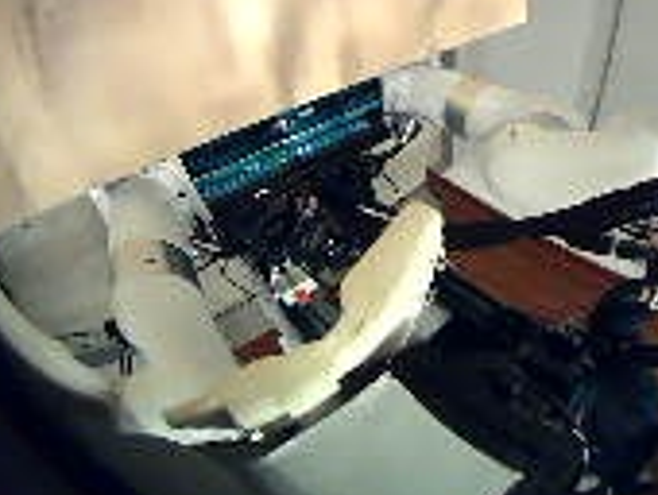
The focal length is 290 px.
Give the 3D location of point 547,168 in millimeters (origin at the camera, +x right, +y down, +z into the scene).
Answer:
(204, -55, 232)

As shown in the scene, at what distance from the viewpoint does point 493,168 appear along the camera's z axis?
0.293m

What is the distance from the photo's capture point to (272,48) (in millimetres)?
284

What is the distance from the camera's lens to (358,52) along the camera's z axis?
32.8cm

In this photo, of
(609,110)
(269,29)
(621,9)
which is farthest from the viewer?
(609,110)

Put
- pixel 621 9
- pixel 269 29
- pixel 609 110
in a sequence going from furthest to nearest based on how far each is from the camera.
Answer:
pixel 609 110, pixel 621 9, pixel 269 29

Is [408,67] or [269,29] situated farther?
[408,67]

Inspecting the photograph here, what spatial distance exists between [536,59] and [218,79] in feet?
3.991

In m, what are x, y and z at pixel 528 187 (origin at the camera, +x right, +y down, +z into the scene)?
(0.193, -0.042, 0.256)

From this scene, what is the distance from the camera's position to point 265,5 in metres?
0.245

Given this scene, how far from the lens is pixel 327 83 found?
345mm

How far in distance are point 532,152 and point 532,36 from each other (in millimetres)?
1039

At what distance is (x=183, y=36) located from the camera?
0.796 ft

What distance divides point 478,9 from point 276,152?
0.436m

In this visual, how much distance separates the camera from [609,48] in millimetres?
535

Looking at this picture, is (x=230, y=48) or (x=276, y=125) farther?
(x=276, y=125)

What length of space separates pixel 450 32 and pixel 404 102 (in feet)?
0.496

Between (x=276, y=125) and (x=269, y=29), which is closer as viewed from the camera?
(x=269, y=29)

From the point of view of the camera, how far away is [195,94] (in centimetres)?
29.2

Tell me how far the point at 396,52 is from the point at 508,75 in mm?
1044

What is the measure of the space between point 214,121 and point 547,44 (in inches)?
47.13

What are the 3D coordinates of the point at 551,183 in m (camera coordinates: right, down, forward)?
(0.203, -0.038, 0.231)

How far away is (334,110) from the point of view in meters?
0.435
